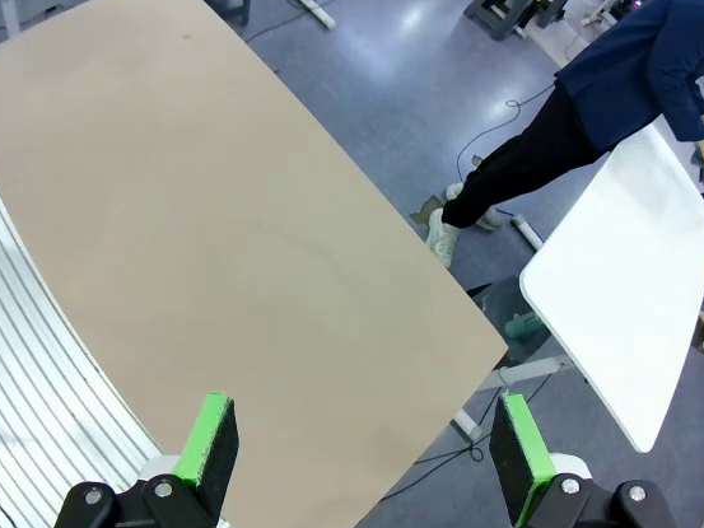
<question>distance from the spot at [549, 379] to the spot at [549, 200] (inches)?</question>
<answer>Just about 40 in.</answer>
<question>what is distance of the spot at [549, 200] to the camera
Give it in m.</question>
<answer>Looks like 2.41 m.</answer>
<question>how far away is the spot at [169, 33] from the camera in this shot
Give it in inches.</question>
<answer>The depth is 34 in.</answer>
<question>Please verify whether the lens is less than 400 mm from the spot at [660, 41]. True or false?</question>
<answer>False</answer>
